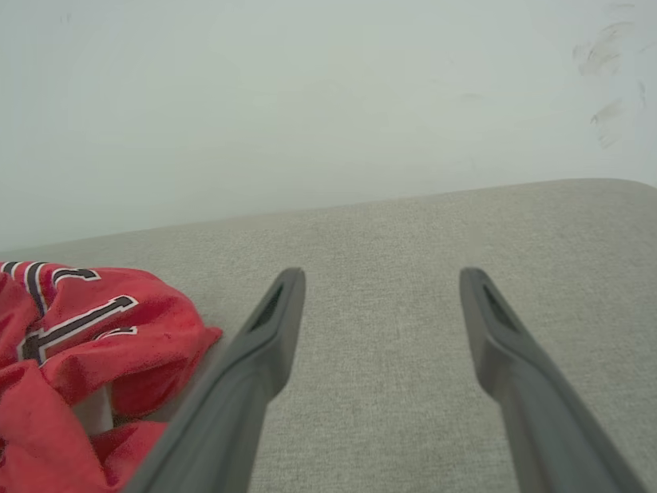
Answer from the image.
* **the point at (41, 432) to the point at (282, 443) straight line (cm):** 11.1
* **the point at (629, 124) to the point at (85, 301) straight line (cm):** 70.1
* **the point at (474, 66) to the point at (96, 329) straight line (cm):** 53.8
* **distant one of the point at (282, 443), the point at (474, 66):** point at (474, 66)
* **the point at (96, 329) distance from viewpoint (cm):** 22.4
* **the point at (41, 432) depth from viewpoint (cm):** 17.5
